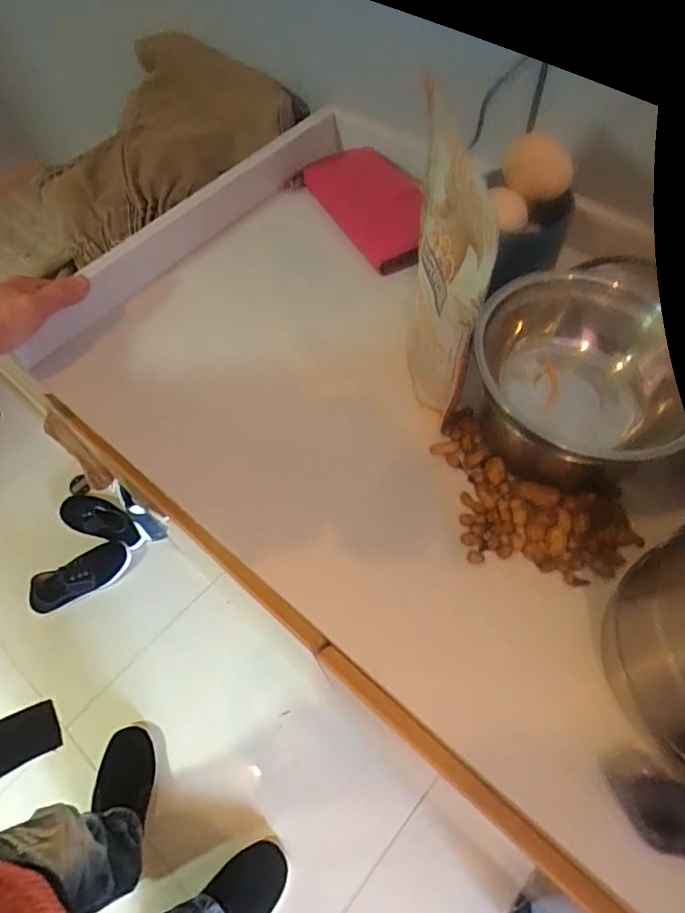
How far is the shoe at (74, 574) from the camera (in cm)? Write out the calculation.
Edges: (28, 601), (130, 553)
Real size across the view ≈ 25.4 cm
Apparent size = √((130 − 28)² + (601 − 553)²) = 113 px
Focal length ≈ 540 px
Distance = focal length × real size ÷ apparent size = 540 × 25.4 ÷ 113 = 121.4 cm
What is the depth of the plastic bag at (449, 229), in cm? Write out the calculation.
Edges: (438, 91), (420, 404)
Real size across the view ≈ 21.0 cm
Apparent size = √((438 − 420)² + (404 − 91)²) = 314 px
Distance = focal length × real size ÷ apparent size = 540 × 21.0 ÷ 314 = 36.1 cm
